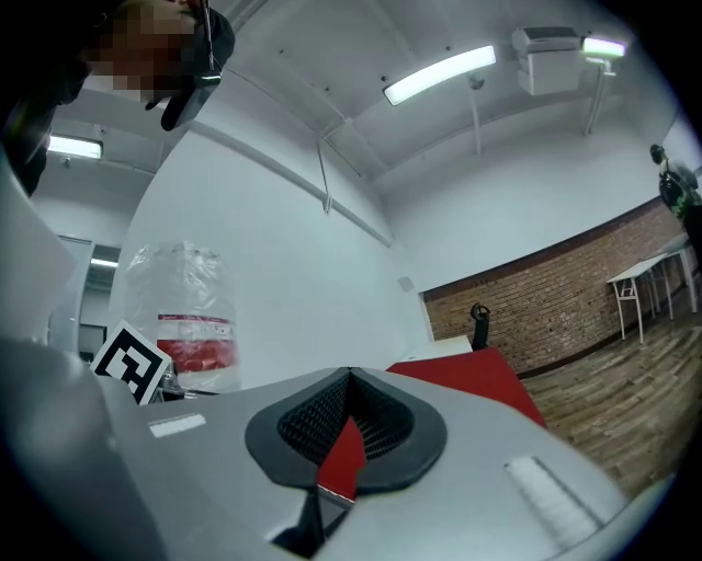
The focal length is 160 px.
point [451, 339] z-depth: 64.1 in
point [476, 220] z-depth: 64.2 in
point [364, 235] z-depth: 64.0 in
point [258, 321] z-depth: 23.0 in
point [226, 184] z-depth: 23.3 in
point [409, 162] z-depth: 72.4 in
